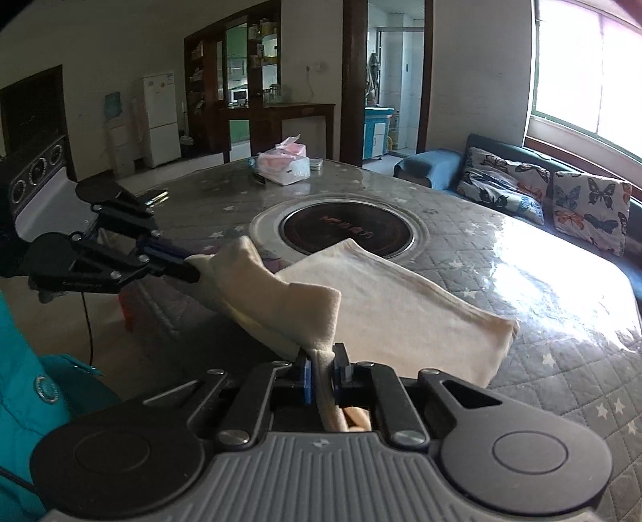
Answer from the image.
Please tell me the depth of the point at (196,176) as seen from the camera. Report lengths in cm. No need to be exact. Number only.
82

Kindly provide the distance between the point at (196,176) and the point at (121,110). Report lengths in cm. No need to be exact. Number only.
428

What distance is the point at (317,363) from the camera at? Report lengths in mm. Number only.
140

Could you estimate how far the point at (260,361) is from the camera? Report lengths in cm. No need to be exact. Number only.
28

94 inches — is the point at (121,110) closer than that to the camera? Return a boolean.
False

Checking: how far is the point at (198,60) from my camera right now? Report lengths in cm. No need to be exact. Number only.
338

